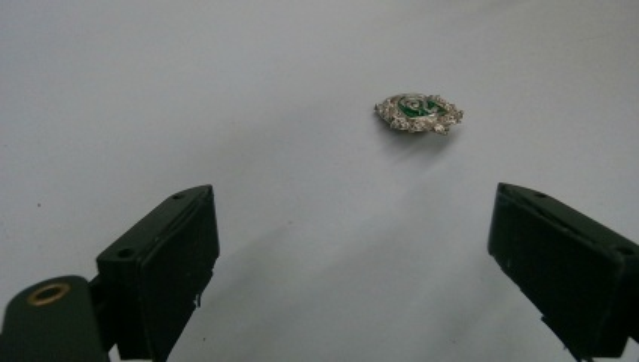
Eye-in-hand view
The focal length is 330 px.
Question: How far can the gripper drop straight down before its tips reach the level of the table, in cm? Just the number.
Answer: 1.7

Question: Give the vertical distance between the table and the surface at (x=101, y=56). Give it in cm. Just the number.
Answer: 0.0

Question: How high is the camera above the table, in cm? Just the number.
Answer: 11.6

